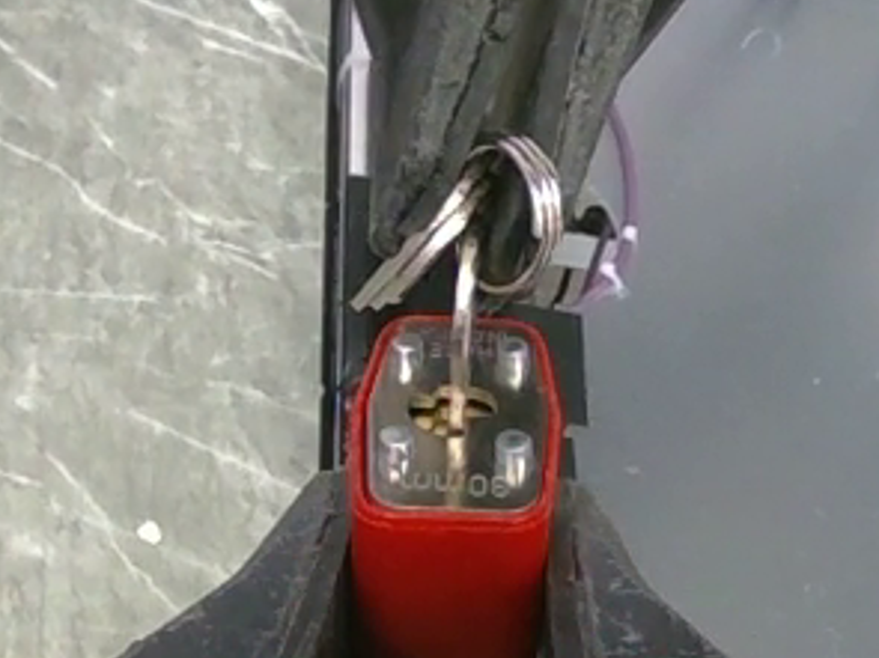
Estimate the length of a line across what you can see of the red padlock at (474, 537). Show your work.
Actual size ≈ 1.7 cm
Endpoints: (351, 530), (551, 542)
Size in the image = √((551 − 351)² + (542 − 530)²) = 200 px
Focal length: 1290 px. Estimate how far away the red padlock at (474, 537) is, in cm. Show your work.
Distance = focal length × actual size ÷ size in the image = 1290 × 1.7 ÷ 200 = 11.0 cm
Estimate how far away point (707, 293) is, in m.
0.720
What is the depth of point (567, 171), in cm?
11.2
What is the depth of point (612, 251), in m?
0.706
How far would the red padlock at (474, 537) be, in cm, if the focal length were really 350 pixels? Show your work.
Distance = focal length × actual size ÷ size in the image = 350 × 1.7 ÷ 200 = 3.0 cm
